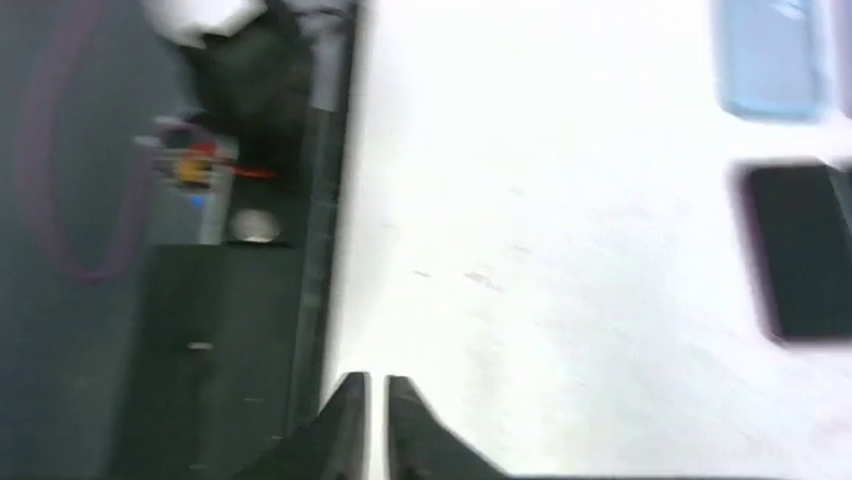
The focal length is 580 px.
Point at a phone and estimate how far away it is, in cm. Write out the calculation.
Location: (769, 55)
Edge pixels: (719, 47), (818, 47)
Apparent span = 818 − 719 = 99 px
Physical span ≈ 8.0 cm
Depth = focal length × physical span / apparent span = 580 × 8.0 / 99 = 46.9 cm
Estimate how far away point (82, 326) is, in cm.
46.6
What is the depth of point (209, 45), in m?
0.358
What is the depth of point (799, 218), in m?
0.428
